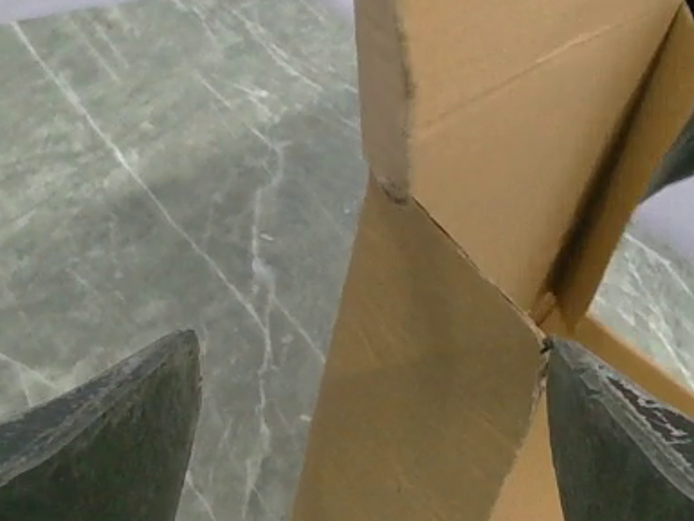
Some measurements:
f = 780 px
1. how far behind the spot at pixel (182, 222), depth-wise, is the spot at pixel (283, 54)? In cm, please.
About 20.7 centimeters.
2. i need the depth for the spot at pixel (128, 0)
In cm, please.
It's roughly 66.4 centimeters from the lens.
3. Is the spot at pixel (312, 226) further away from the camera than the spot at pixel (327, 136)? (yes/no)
No
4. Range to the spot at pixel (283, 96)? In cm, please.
Around 64.6 centimeters.
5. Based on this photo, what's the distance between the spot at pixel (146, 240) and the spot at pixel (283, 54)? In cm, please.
It's about 29.4 centimeters.
